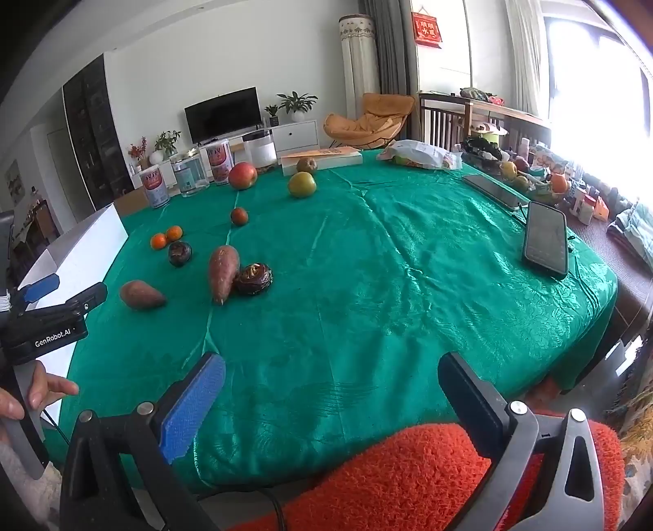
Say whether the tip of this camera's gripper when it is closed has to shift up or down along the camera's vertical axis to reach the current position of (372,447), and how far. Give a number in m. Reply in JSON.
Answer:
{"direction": "down", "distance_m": 0.082}

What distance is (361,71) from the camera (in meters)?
2.022

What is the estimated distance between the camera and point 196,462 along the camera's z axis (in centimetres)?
14.0

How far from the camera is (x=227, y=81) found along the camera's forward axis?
2.032 meters

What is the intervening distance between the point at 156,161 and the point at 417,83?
9.963 ft

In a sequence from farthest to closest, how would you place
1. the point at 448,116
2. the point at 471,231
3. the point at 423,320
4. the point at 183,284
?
the point at 448,116 → the point at 471,231 → the point at 183,284 → the point at 423,320

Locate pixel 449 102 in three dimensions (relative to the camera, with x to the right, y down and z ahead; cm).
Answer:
(101.9, -152.5, 157.0)

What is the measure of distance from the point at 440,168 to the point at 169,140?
3107 mm

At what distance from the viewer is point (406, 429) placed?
153 mm

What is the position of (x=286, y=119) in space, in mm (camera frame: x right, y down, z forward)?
(-512, -1899, 2486)

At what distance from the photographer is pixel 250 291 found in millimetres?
269

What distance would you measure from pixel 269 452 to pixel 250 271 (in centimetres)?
19.0

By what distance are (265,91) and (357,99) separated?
1.073 metres

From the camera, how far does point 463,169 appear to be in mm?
552

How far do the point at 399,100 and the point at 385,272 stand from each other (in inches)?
95.33

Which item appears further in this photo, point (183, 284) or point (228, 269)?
point (183, 284)

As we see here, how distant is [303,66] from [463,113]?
1879mm

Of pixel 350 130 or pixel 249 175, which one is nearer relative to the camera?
pixel 249 175

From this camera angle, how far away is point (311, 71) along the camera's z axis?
7.192 ft

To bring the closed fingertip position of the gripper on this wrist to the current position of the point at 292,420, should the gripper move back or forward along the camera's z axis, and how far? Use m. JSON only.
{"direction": "forward", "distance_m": 0.041}

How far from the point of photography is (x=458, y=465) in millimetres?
101

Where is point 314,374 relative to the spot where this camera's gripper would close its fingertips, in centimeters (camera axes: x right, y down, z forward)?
(-1.5, 4.2, 7.0)

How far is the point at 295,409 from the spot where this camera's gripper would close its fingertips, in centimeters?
8.5

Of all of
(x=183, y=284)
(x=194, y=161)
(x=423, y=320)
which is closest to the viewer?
(x=423, y=320)

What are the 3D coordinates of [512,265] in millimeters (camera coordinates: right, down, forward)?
(243, -21, 271)

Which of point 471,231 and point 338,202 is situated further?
point 338,202

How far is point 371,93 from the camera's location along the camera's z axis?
2063 millimetres
